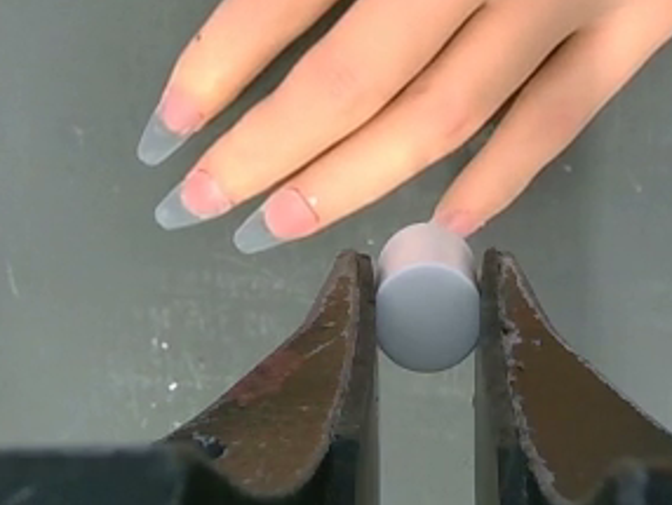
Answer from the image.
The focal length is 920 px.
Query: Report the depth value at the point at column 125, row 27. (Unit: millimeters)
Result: Estimated at 207 millimeters.
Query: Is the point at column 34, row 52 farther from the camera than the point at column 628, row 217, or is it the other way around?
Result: The more distant is the point at column 34, row 52.
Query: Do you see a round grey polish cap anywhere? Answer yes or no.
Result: yes
